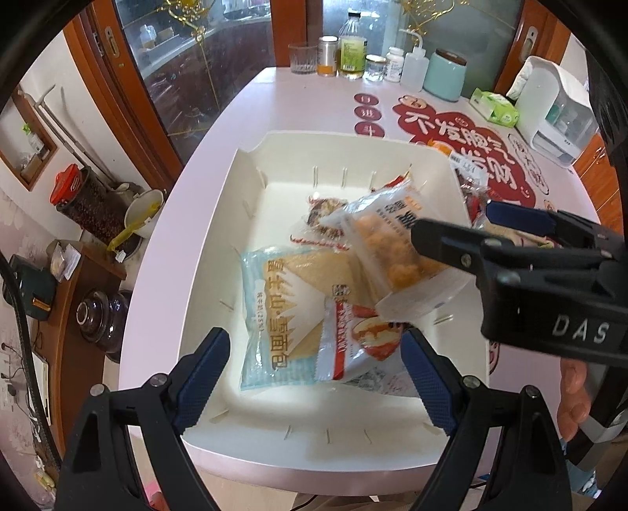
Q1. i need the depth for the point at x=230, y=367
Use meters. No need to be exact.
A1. The depth is 0.23 m.

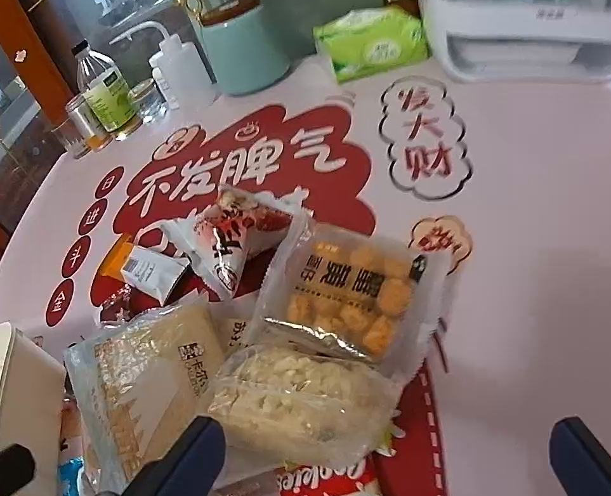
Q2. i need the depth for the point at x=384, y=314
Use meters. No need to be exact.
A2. The depth is 0.22 m.

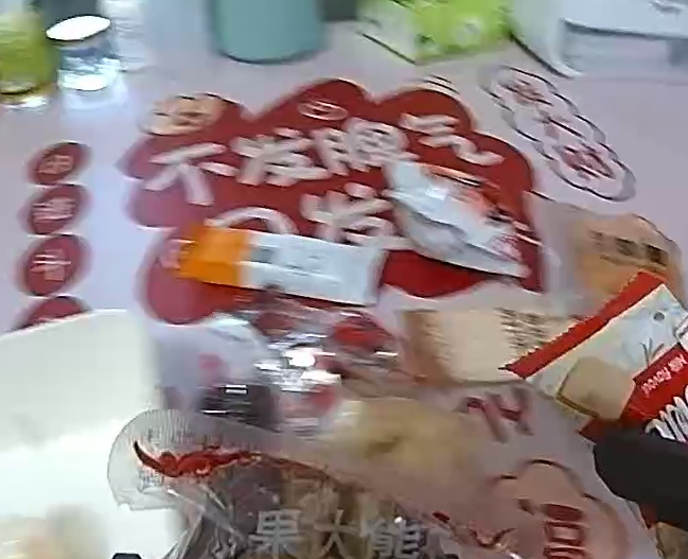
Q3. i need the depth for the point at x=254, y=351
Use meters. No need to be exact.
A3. The depth is 0.37 m.

